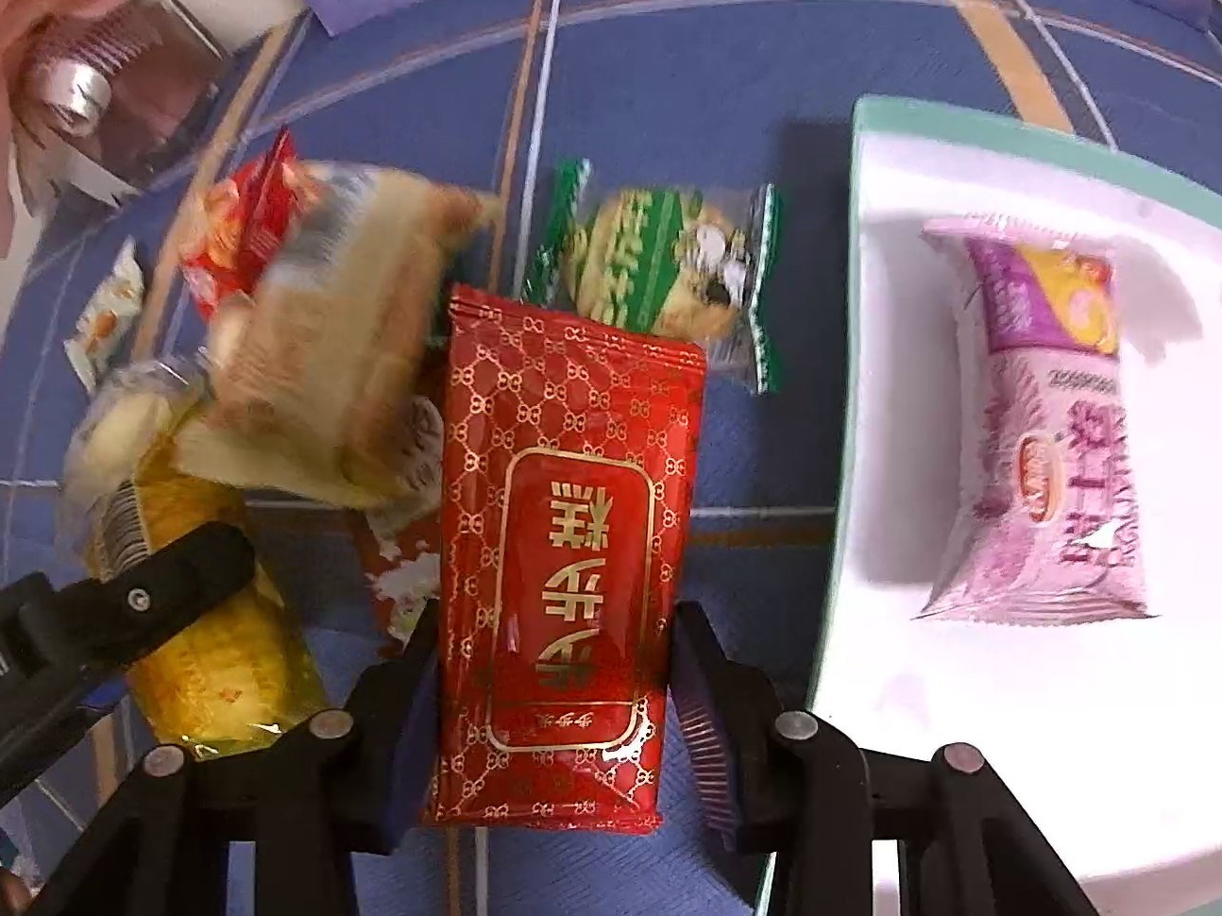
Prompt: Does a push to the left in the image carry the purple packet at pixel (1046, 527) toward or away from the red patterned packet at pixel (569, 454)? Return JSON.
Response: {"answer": "toward"}

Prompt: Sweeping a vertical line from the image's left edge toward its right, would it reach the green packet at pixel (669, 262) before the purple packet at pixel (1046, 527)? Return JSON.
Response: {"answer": "yes"}

